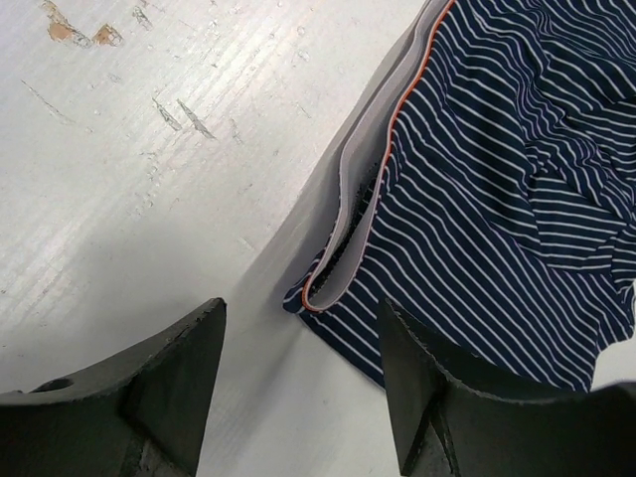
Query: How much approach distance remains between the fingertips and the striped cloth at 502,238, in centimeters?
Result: 6.1
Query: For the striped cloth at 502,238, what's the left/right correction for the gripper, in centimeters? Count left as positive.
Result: -10.6
